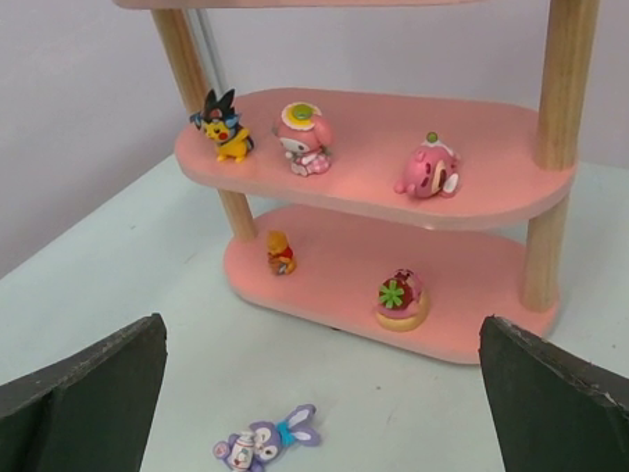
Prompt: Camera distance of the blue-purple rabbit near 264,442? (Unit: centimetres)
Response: 47.0 centimetres

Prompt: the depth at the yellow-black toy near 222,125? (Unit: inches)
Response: 19.2 inches

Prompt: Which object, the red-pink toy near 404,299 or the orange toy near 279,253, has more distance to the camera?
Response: The orange toy

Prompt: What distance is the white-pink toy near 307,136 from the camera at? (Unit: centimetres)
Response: 44.7 centimetres

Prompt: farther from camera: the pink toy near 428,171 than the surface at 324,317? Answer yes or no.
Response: No

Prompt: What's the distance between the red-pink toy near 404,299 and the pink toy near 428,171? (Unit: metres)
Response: 0.150 metres

